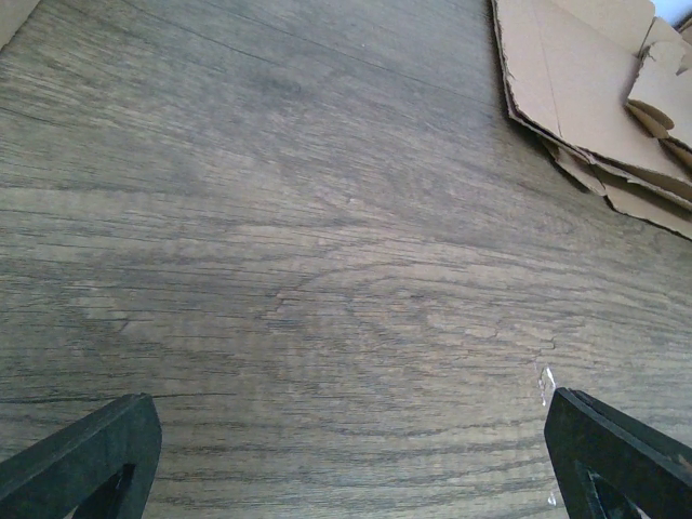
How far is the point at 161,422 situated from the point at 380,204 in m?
0.152

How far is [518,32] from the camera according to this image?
404 millimetres

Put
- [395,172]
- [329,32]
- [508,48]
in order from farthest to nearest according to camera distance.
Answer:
[508,48]
[329,32]
[395,172]

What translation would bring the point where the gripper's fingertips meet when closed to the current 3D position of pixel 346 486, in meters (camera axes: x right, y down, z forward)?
(-0.002, 0.053, 0.070)

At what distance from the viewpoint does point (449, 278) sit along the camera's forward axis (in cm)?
23.8

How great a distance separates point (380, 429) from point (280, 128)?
0.161m

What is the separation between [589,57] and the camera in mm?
460

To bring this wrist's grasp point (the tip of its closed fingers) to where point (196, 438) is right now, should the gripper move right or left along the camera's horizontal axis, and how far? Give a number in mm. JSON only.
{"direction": "left", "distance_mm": 56}

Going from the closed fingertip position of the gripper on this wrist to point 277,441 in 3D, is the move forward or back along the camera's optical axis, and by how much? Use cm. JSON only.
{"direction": "forward", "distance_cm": 6.7}

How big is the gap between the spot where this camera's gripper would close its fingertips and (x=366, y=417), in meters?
0.092

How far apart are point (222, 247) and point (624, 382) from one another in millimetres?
257

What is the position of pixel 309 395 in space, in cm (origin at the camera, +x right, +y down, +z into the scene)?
(-1.7, 5.4, 17.5)

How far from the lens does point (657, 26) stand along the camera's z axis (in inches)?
21.36

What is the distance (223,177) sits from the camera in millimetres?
201

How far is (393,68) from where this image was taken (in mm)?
302

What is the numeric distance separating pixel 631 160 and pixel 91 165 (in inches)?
16.57

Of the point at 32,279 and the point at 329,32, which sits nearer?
the point at 32,279

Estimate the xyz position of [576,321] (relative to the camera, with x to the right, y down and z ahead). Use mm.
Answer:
(146, 38, 271)

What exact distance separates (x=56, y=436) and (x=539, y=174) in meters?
0.337

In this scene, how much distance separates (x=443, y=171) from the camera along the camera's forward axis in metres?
0.277

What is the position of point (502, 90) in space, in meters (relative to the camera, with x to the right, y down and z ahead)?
(0.130, -0.148, 0.360)

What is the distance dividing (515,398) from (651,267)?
211mm

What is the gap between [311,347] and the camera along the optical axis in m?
0.184

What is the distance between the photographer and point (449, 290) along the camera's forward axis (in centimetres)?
23.4

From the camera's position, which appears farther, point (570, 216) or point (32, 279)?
point (570, 216)

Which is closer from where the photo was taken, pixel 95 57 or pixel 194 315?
pixel 194 315

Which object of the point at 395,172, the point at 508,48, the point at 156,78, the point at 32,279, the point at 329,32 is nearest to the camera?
the point at 32,279
